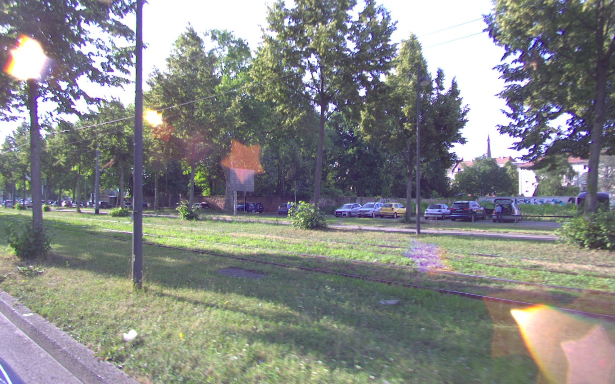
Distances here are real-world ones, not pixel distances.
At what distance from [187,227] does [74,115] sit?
9.88 meters

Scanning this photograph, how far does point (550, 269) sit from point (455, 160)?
18.2 meters

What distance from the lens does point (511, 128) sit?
2190cm

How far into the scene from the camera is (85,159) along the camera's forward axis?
3459 cm

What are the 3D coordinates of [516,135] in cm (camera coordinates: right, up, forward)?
(1206, 316, 2149)

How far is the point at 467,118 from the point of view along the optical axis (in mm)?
25166

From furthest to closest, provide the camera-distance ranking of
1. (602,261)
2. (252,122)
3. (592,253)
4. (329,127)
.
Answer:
(252,122) > (329,127) > (592,253) > (602,261)

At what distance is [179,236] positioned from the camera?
13.3 m

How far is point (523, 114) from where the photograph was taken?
21.5 meters

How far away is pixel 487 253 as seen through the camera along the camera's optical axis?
987 centimetres

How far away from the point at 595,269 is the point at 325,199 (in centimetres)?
4428

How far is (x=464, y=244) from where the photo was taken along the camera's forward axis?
38.0ft

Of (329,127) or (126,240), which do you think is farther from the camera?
(329,127)

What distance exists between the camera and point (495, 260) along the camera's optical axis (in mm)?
8609

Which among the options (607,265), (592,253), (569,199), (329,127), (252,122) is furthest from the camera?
(569,199)

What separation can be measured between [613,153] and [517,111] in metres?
5.43

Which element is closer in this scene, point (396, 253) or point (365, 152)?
point (396, 253)

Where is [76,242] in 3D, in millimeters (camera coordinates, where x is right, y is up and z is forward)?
(-7778, -1668, 11697)

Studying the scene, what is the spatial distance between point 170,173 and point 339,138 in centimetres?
3607

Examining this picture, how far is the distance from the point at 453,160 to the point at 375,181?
4560cm

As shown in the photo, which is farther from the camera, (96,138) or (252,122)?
(252,122)

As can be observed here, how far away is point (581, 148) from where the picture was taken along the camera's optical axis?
1945 centimetres

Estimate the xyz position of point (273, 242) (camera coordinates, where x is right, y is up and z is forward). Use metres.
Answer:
(-1.10, -1.55, 11.38)
